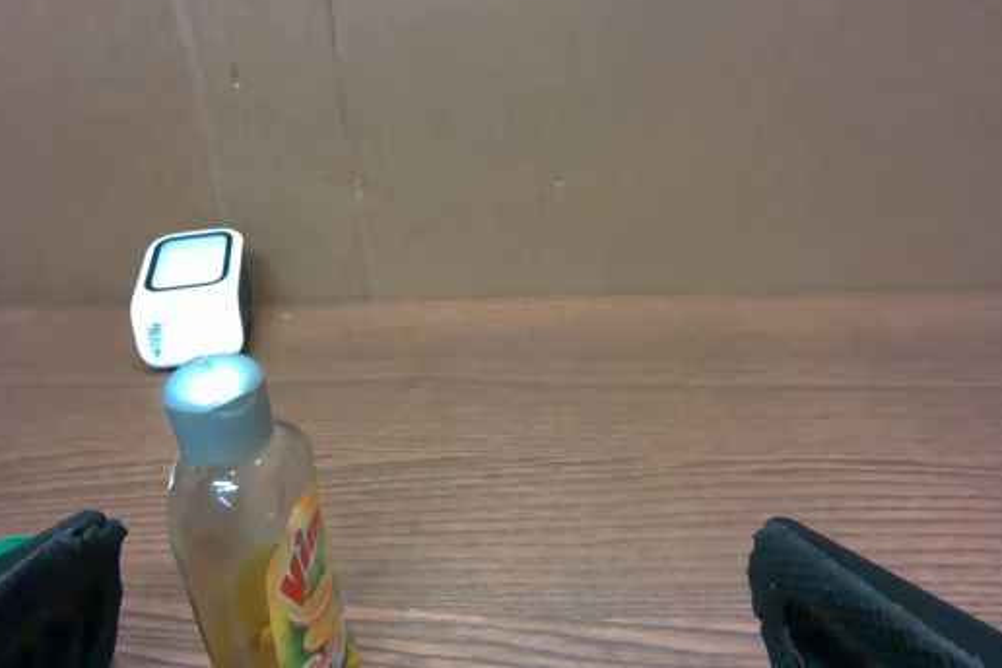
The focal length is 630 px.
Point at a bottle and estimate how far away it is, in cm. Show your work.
Position in the image: (247, 531)
Edges: (169, 537), (319, 503)
Size in pixels = sqrt((319 - 169)**2 + (537 - 503)**2) = 154 px
Actual size ~ 4.9 cm
Depth = focal length * actual size / size in pixels = 630 * 4.9 / 154 = 20.0 cm
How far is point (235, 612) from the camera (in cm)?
21.1
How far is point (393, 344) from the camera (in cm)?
56.8
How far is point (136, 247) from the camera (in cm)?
67.2
